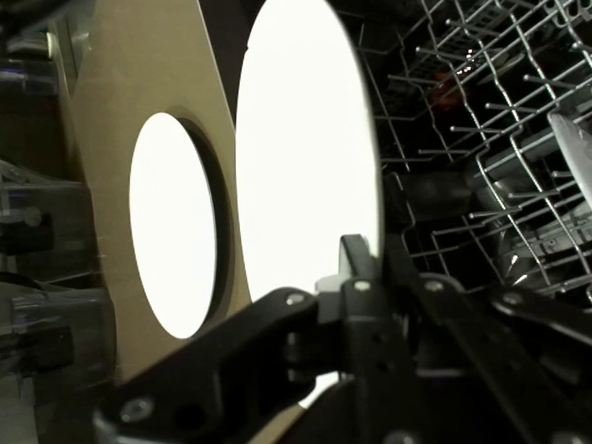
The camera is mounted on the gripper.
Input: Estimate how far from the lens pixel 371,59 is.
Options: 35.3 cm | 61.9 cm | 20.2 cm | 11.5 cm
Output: 61.9 cm
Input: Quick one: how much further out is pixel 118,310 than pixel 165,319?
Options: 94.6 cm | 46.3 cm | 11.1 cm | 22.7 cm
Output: 22.7 cm
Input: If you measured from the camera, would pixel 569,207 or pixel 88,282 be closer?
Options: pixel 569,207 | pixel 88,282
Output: pixel 569,207
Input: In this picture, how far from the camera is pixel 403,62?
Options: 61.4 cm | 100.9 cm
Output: 61.4 cm
